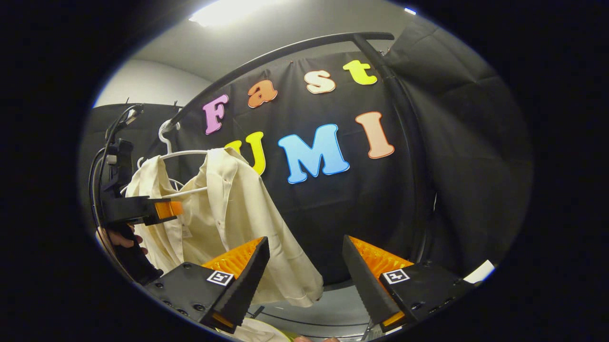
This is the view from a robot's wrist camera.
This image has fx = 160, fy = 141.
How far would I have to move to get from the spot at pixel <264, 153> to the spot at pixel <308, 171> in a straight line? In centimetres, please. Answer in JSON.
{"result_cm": 28.8}
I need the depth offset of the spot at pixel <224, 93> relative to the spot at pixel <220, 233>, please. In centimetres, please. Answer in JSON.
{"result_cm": 66.2}
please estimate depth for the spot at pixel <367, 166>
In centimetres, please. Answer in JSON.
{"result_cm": 78.8}
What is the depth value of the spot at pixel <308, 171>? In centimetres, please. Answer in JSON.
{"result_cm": 83.4}
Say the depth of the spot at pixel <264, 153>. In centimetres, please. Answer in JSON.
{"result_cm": 87.6}
